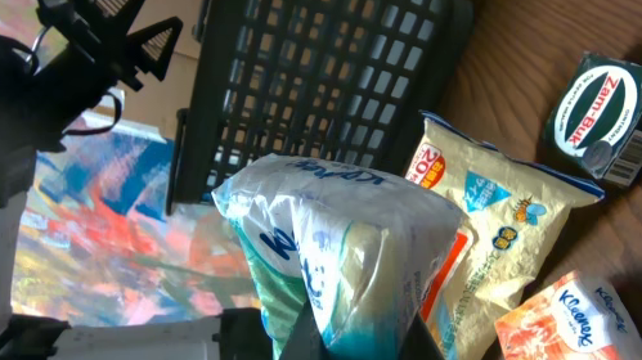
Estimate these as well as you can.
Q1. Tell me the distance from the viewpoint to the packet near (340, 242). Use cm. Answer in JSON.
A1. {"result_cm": 7.4}

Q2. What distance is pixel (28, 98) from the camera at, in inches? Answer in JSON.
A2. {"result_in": 17.4}

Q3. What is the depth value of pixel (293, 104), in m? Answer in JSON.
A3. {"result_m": 0.479}

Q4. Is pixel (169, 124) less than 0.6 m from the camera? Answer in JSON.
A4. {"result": false}

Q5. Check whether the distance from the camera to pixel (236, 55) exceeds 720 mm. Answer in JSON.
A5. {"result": false}

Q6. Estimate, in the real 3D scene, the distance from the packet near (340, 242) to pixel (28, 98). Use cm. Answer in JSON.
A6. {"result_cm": 48.6}

